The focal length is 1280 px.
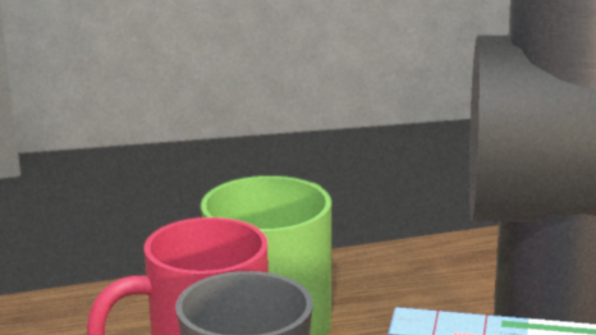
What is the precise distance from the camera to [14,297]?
84.2 centimetres

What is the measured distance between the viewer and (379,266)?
2.872ft

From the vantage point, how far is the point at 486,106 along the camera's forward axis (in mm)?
556

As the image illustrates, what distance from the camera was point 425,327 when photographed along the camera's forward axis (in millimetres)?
511

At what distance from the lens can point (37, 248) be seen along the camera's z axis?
111.55 inches

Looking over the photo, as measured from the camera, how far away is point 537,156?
555mm

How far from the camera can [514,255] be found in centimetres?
59.9

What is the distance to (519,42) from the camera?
569 mm
